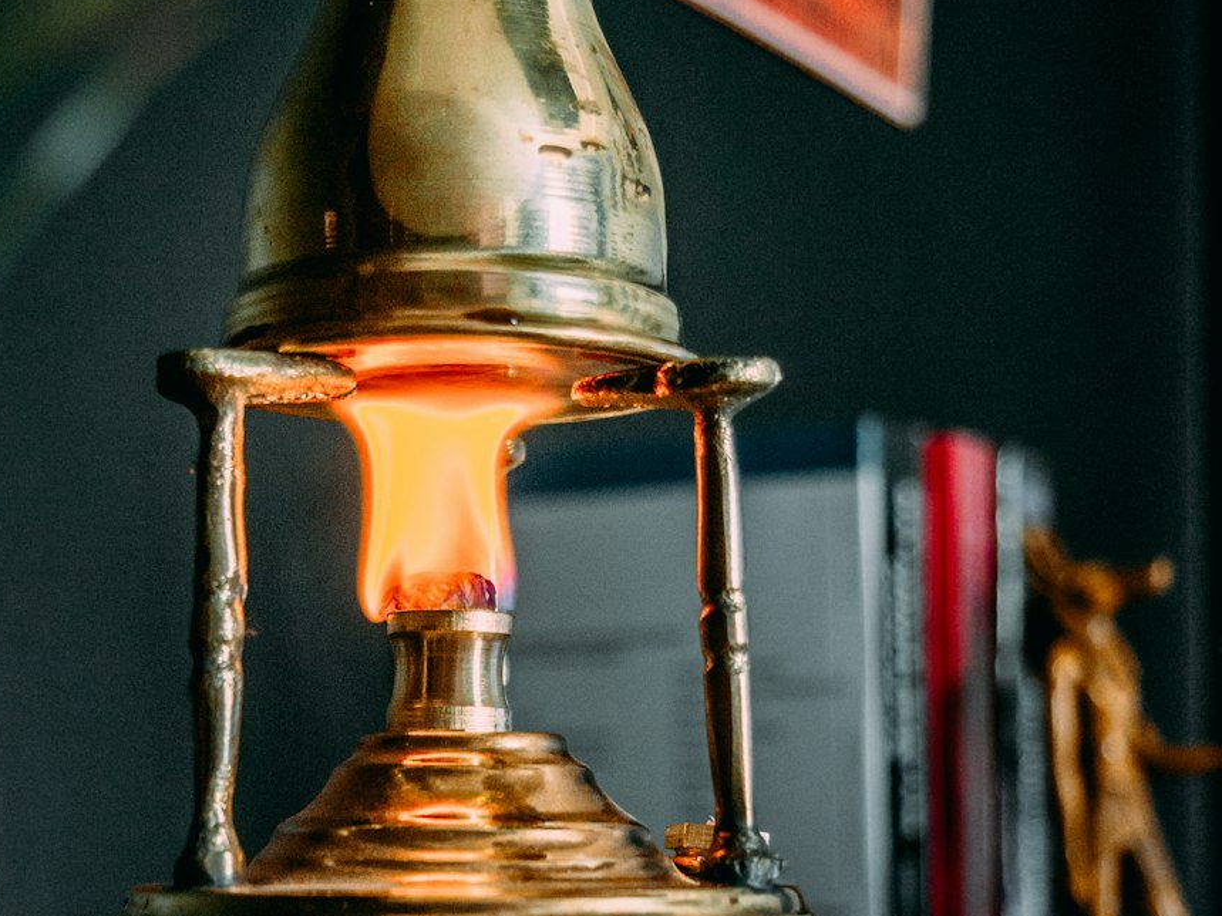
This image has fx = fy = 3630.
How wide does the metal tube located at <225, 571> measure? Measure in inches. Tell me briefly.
roughly 0.3 in
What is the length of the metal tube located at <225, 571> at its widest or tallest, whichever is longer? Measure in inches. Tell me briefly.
Maybe 3.4 in.
